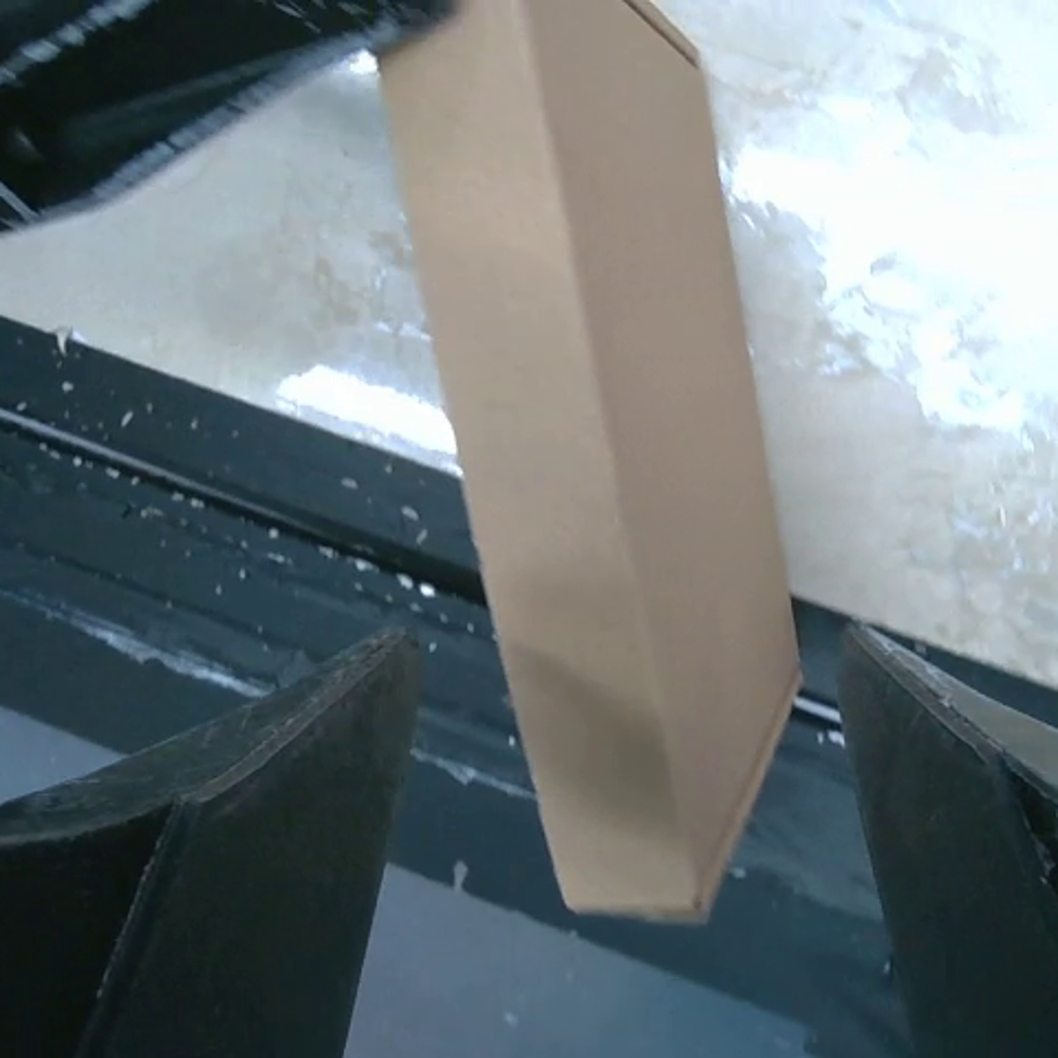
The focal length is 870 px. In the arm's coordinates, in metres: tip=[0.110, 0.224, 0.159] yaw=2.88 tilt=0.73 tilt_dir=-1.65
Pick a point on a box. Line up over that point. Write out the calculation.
Box: pixel (549, 120)
Going straight down, the gripper lands at: (641, 619)
Offset right in the image ≈ -0.016 m
Offset up in the image ≈ 0.090 m
Image right, in the arm's axes = (cos(yaw), sin(yaw)) = (cos(2.88), sin(2.88)) = (-0.966, 0.259)
Image up, in the arm's axes = (-sin(yaw), cos(yaw)) = (-0.259, -0.966)
Move = offset right × image right + offset up × image up = -0.016 × (-0.966, 0.259) + 0.090 × (-0.259, -0.966) = (-0.008, -0.091) m
New position = tip + move = (0.110, 0.224) + (-0.008, -0.091) = (0.102, 0.133) m
Distance to move = √((-0.008)² + (-0.091)²) = 0.091 m
Lined up already (within 0.02 m)? 0.091 ≥ 0.02, so no
